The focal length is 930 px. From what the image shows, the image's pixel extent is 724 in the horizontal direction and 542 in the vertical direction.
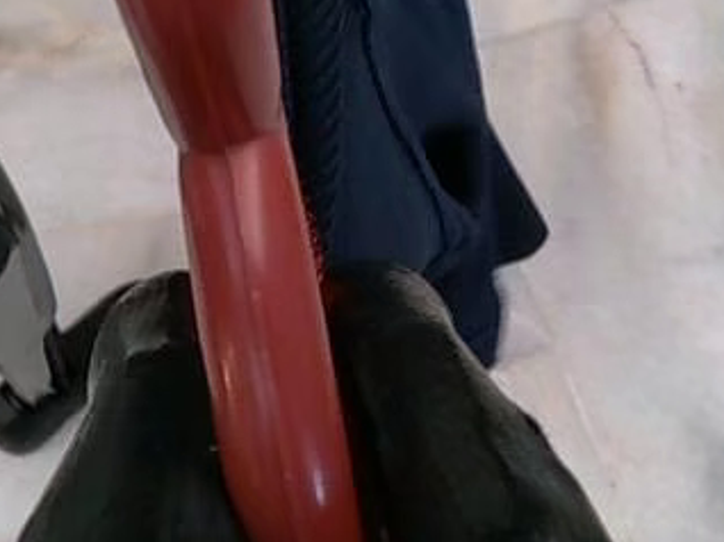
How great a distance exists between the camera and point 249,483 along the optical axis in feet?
0.19

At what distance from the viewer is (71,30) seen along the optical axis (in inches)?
36.00

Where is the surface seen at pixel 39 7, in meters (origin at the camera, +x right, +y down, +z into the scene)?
(-0.335, -0.274, 0.926)

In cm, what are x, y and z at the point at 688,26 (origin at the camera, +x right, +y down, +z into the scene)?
(30.9, -23.3, 87.4)

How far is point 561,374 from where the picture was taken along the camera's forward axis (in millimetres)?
771

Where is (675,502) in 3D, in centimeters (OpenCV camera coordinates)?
(24.5, 18.1, 73.0)

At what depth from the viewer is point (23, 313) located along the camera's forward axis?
535 millimetres

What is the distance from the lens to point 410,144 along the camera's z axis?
158 millimetres

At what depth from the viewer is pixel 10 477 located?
74.3 centimetres

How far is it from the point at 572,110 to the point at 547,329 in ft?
0.70

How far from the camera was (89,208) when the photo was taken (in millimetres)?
844

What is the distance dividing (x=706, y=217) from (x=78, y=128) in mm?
588

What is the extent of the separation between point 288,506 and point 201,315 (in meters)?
0.01

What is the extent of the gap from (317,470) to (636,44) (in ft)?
2.90

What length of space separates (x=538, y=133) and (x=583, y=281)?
0.15 meters

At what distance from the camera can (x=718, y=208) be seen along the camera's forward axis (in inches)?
31.88

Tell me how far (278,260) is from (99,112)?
0.87 m

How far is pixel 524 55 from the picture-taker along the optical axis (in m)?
0.87
